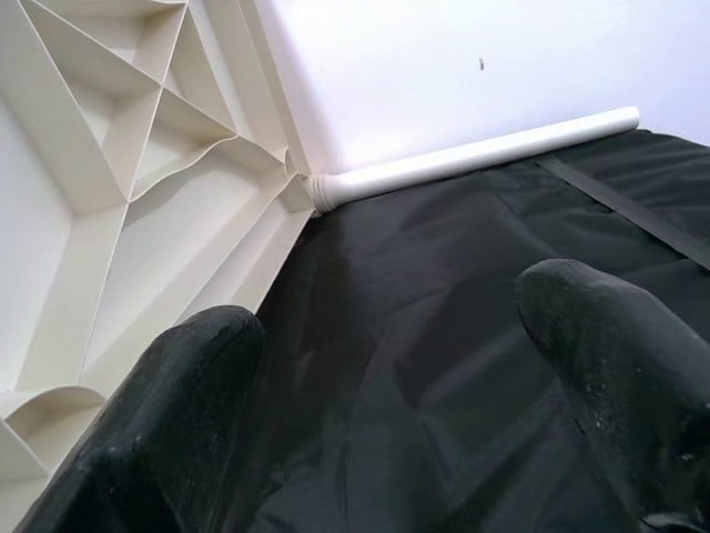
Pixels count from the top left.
the ribbed tabletop underside @ (123, 189) depth (from camera) - 22.0 centimetres
point (611, 366) z distance from camera - 7.0 centimetres
depth at point (578, 355) - 7.8 centimetres
distance from point (507, 398) to the ribbed tabletop underside @ (123, 189) - 24.3 centimetres
